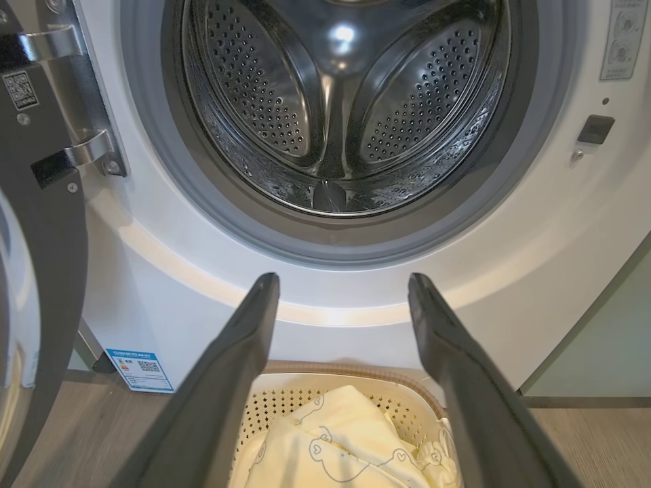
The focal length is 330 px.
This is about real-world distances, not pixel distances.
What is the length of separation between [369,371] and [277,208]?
0.254m

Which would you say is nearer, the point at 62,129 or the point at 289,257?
the point at 62,129

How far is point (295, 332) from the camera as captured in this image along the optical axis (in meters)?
0.414

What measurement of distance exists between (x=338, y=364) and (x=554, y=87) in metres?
0.388

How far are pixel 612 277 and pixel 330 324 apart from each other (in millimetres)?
311

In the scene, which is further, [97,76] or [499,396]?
[97,76]

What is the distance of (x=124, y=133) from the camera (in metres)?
0.279

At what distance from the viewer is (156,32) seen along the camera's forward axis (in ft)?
0.735

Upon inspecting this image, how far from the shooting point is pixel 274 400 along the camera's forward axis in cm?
45.5

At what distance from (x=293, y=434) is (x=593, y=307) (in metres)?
0.372

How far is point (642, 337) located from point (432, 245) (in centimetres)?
32.5

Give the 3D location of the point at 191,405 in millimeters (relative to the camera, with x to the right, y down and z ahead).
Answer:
(-25, 31, 65)

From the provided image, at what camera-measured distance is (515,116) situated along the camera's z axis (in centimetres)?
25.3

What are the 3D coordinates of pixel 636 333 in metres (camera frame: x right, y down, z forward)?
(0.392, 0.114, 0.389)

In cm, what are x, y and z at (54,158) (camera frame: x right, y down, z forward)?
(-19.2, -6.1, 24.0)

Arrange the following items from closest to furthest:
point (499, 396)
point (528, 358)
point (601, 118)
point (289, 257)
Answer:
point (499, 396)
point (601, 118)
point (289, 257)
point (528, 358)

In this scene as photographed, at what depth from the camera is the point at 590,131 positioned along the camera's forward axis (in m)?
0.247

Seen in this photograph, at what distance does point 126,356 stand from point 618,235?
60.0 centimetres

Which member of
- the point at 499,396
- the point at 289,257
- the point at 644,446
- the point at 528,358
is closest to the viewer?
the point at 499,396

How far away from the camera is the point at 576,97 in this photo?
0.233m

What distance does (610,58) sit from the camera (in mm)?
213

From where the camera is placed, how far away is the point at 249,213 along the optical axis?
1.087 ft

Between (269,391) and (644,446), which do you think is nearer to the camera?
(269,391)
